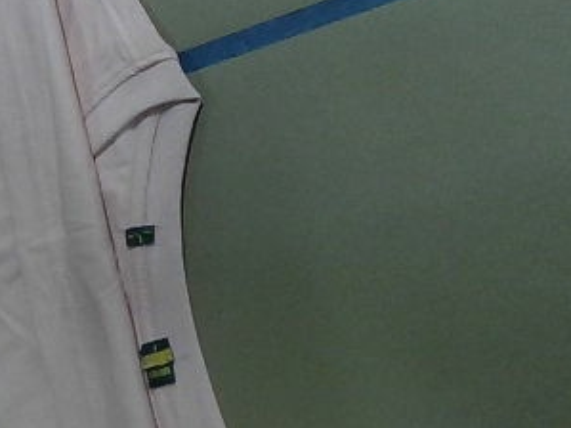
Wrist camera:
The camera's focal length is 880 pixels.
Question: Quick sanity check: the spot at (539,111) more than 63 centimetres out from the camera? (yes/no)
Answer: No.

